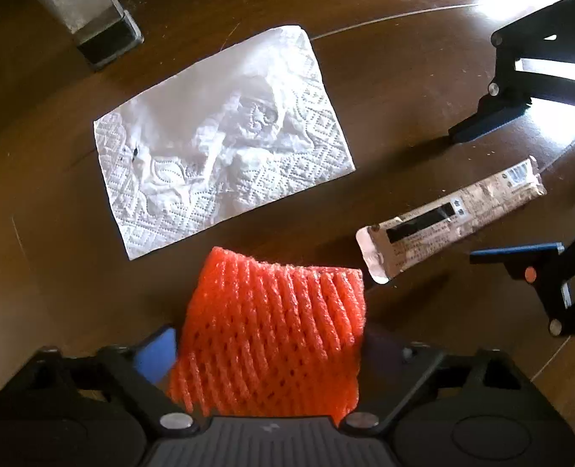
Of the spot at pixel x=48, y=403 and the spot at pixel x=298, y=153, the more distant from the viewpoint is the spot at pixel x=298, y=153.
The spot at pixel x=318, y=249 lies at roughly 0.18 m from the camera.
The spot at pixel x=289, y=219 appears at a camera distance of 0.18 m.
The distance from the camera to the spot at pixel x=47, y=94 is 0.18 m.
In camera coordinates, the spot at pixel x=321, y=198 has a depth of 0.19 m.
